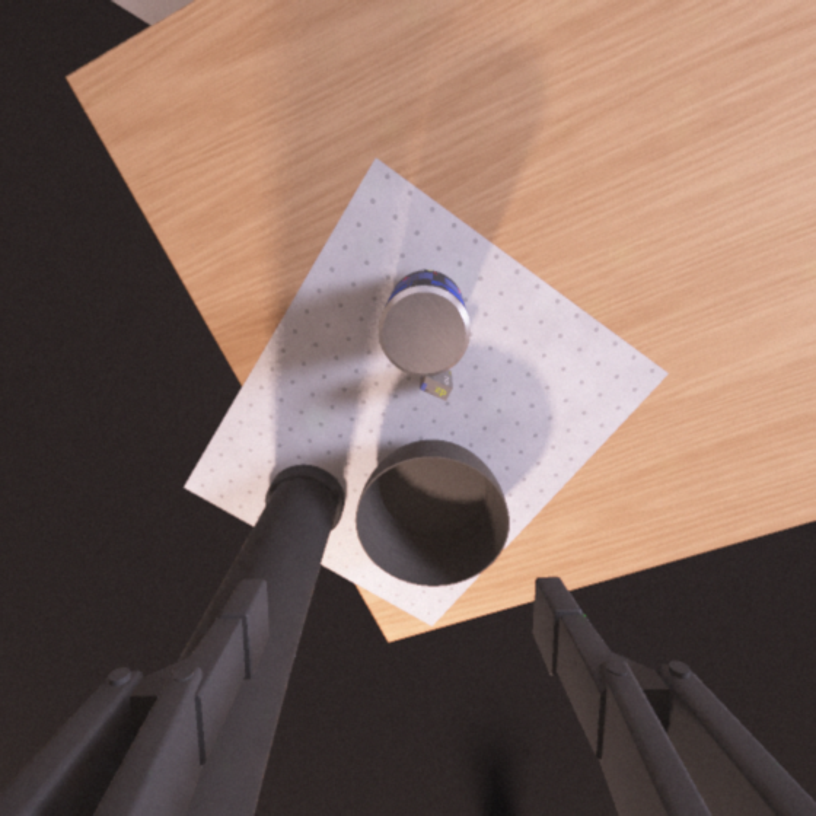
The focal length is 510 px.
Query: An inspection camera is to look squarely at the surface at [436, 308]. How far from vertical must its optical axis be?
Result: 0 degrees
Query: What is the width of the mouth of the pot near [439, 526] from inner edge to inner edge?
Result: 15.2 cm
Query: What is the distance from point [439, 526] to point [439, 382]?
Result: 20.2 cm
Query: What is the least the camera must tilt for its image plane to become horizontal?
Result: 22 degrees
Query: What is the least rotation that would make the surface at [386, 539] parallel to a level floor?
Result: 76 degrees
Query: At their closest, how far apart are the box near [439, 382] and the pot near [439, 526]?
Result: 4.9 cm
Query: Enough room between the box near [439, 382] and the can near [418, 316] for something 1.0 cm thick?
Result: yep
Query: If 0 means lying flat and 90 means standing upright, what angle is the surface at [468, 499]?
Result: 0 degrees
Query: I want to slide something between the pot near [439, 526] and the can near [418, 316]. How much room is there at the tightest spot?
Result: 9.0 cm
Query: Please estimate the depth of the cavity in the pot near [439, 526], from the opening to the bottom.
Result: 7.1 cm
